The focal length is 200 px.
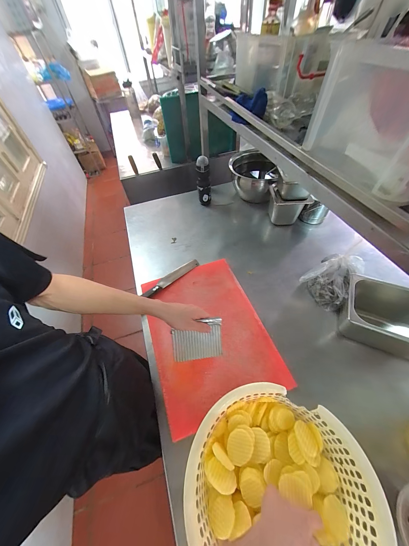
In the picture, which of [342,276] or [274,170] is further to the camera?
[274,170]

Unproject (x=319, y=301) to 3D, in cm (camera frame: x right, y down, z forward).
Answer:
(40.3, 9.9, 70.3)

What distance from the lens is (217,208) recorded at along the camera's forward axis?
1097 millimetres

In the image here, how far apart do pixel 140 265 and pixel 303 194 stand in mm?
734

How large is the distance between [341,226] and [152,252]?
0.88 meters

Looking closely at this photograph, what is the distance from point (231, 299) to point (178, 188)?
2.944ft

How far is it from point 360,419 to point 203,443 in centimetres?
48.6

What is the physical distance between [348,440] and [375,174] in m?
0.49

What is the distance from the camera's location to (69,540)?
0.93 m

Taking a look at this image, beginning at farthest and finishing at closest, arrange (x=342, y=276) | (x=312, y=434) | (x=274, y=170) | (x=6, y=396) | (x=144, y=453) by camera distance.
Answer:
(x=274, y=170), (x=342, y=276), (x=144, y=453), (x=312, y=434), (x=6, y=396)

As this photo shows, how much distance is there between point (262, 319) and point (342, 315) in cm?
25.3

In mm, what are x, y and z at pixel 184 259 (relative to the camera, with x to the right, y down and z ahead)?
(-89, -58, 875)

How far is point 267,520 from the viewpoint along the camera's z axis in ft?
0.98

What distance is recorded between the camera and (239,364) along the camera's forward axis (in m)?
0.58

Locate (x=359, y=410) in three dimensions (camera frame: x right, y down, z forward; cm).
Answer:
(45.6, 40.6, 59.3)

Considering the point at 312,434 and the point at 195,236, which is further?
the point at 195,236

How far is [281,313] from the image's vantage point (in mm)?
708

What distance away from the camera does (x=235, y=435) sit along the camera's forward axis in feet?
1.43

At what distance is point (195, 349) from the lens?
51.1 centimetres

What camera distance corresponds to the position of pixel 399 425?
0.52 m

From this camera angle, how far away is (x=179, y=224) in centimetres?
101.0

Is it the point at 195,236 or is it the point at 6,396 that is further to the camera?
the point at 195,236

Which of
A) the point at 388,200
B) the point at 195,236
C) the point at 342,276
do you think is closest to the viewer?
the point at 388,200
